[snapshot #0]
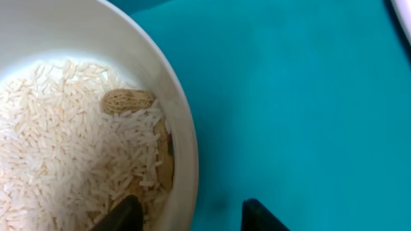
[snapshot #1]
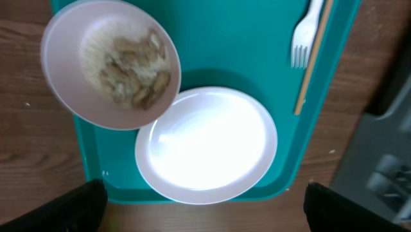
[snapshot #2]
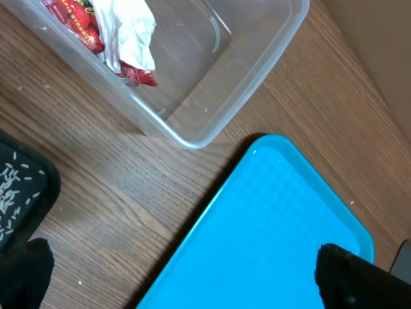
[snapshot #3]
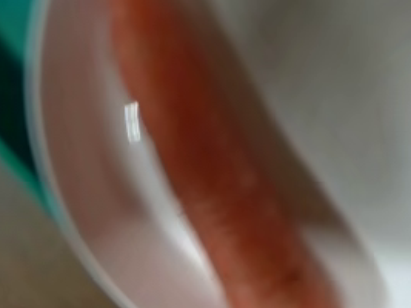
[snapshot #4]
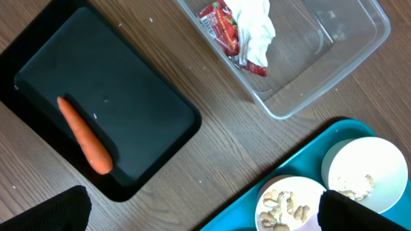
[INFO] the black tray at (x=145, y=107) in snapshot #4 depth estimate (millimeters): 381
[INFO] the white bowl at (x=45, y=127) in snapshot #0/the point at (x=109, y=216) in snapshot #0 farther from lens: white bowl at (x=45, y=127) in snapshot #0
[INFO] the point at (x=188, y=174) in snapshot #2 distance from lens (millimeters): 305
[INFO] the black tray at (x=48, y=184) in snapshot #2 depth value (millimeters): 233
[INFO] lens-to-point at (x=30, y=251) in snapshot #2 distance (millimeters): 79
